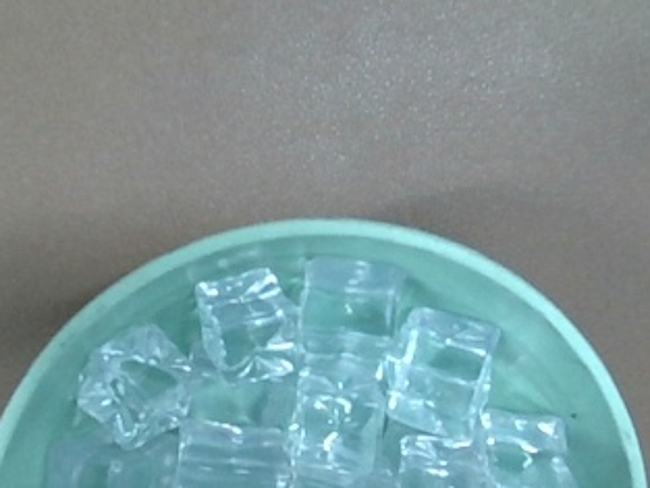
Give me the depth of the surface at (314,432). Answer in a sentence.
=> Measured from the camera, the surface at (314,432) is 17.4 centimetres away.
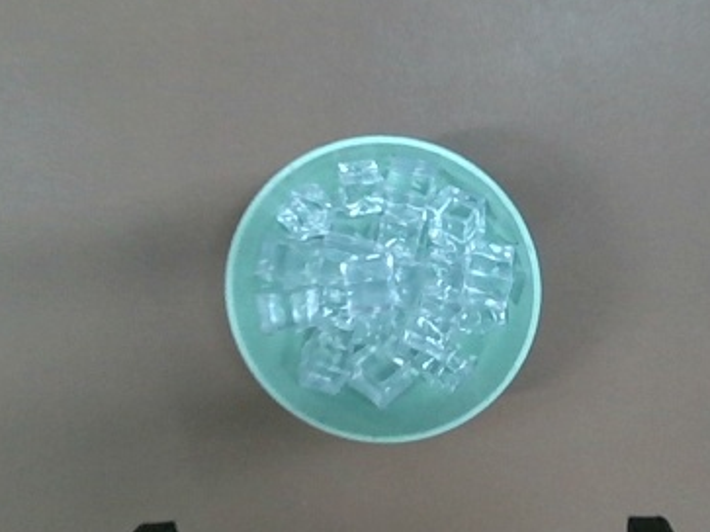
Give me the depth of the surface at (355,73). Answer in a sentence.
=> Measured from the camera, the surface at (355,73) is 36.1 centimetres away.
